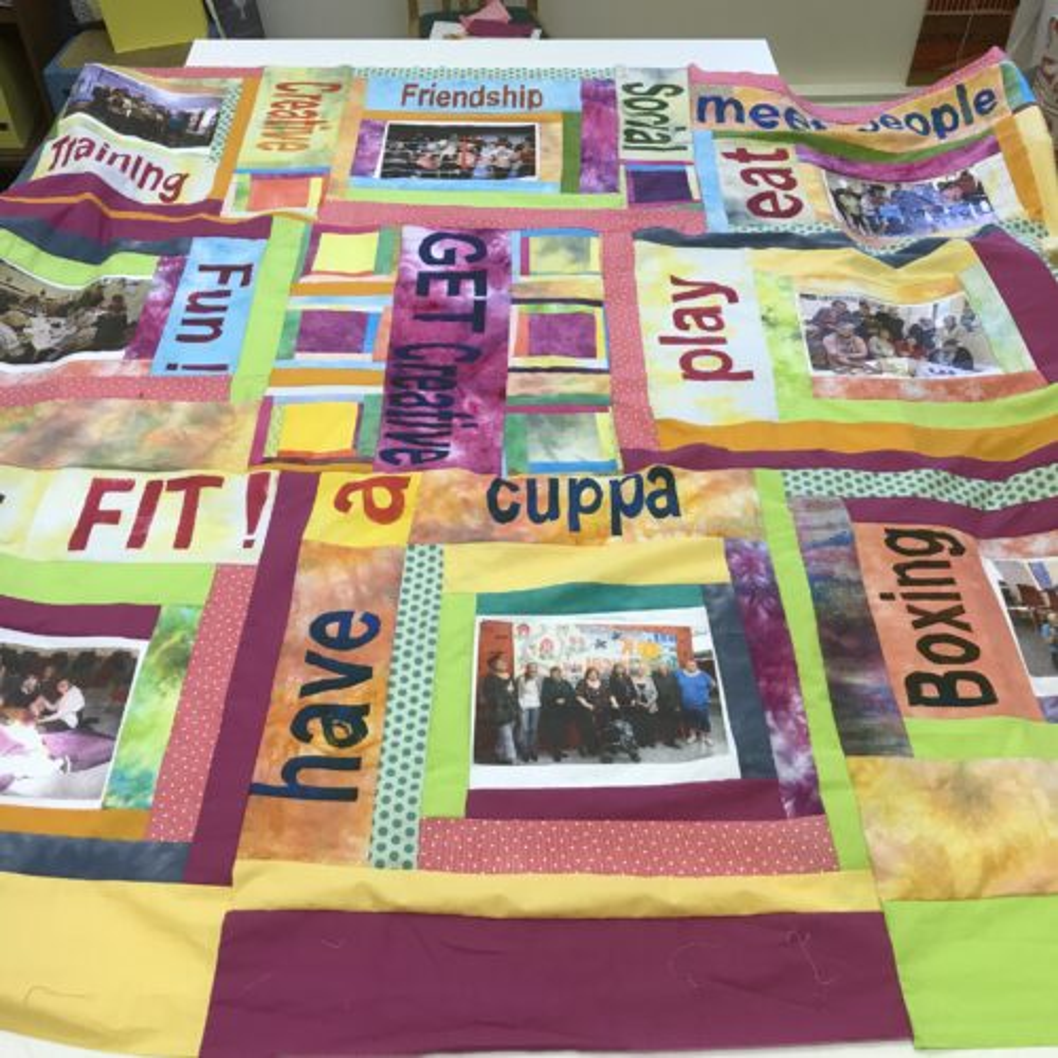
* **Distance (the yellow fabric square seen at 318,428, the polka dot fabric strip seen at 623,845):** 0.57 meters
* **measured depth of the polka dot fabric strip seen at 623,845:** 1.48 meters
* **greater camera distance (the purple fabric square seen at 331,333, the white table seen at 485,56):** the white table
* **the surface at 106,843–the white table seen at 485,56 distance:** 1.26 meters
